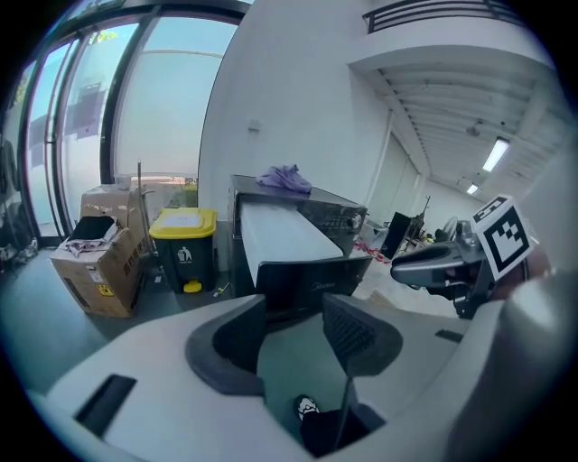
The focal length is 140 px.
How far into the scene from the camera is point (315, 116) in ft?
3.506

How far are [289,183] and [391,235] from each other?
3102 mm

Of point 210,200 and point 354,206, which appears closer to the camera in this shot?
point 354,206

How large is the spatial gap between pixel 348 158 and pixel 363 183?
1.924 feet

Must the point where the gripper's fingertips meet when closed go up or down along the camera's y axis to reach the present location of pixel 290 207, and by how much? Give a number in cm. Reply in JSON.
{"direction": "up", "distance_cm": 12.0}

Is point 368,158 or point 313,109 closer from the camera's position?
point 313,109

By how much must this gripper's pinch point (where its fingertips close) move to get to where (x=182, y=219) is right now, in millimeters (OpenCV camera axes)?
(-641, -112, 562)

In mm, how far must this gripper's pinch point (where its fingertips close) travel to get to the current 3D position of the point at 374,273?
1341

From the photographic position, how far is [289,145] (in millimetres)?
1101

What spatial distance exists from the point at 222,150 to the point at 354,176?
64.13 inches

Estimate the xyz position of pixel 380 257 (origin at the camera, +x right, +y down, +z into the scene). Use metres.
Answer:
(0.861, 0.269, 1.162)

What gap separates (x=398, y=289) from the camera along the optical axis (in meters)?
1.709

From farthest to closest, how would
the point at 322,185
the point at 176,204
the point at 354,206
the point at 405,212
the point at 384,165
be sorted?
the point at 405,212, the point at 384,165, the point at 322,185, the point at 176,204, the point at 354,206

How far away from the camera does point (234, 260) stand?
40.7 centimetres

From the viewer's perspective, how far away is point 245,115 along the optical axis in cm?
81.4

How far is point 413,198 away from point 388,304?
4.720m

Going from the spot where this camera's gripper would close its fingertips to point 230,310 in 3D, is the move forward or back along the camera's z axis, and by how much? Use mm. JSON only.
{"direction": "back", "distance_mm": 44}

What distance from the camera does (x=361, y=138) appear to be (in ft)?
4.846

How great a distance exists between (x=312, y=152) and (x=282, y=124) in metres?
0.402

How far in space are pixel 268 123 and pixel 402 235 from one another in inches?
126.11

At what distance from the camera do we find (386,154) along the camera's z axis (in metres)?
2.160

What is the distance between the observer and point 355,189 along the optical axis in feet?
6.038

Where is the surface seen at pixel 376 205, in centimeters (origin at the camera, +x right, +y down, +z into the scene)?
(186.9, -54.1, 269.6)

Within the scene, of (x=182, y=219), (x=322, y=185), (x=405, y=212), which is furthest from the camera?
(x=405, y=212)

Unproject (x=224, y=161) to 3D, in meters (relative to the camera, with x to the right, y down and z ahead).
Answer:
(-0.507, -0.516, 0.911)

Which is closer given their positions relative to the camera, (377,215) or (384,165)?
(384,165)

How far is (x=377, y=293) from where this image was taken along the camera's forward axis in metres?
1.510
